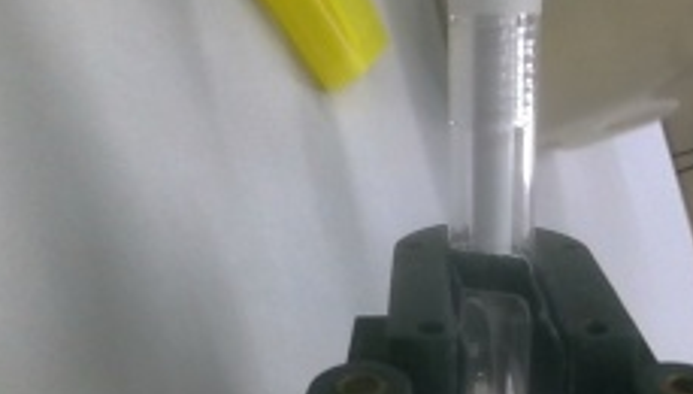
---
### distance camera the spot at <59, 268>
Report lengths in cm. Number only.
10.9

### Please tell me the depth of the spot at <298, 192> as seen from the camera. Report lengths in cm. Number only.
15.3

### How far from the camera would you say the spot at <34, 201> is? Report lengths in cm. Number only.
11.0

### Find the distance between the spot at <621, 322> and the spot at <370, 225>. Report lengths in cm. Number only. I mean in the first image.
9.9

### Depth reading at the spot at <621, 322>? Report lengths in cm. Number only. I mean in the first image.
7.2

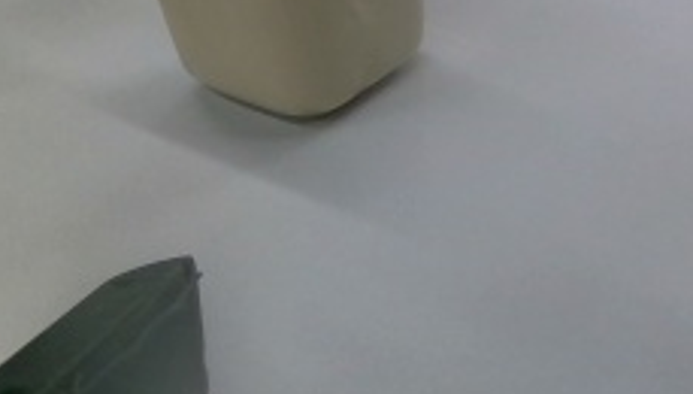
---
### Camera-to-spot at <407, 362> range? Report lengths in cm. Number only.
16.0

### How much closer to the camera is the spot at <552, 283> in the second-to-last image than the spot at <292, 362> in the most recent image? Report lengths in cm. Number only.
8.4

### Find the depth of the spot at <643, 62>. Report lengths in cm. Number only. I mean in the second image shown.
25.7

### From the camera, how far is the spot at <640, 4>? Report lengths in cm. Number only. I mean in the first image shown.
17.8

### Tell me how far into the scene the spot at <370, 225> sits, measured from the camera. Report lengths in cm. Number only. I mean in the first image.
16.7

